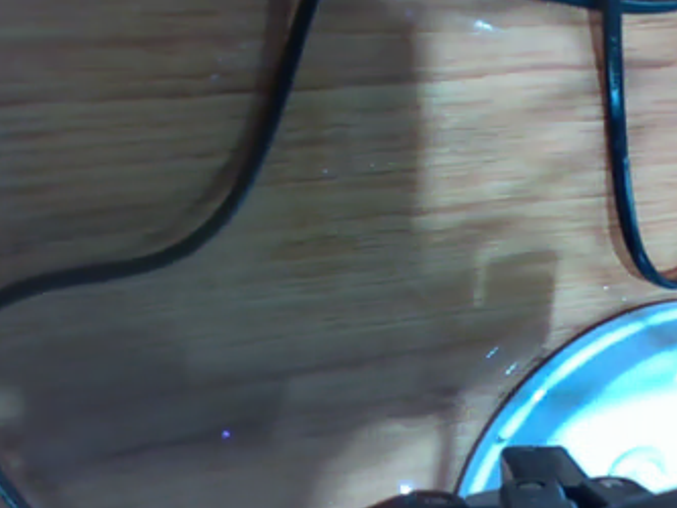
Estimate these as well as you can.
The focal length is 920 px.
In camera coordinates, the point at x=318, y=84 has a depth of 0.220 m.
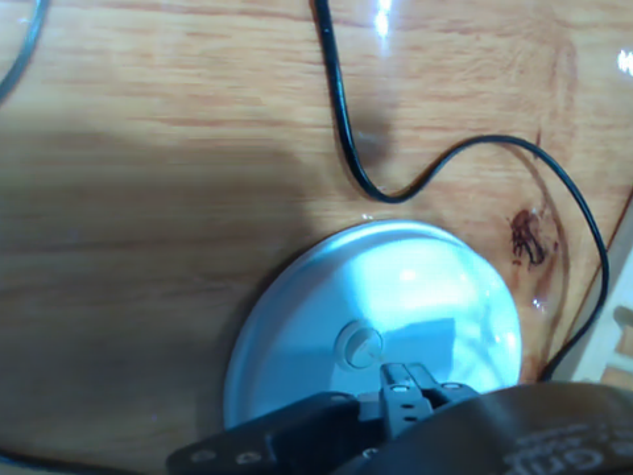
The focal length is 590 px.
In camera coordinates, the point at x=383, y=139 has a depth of 0.247 m.
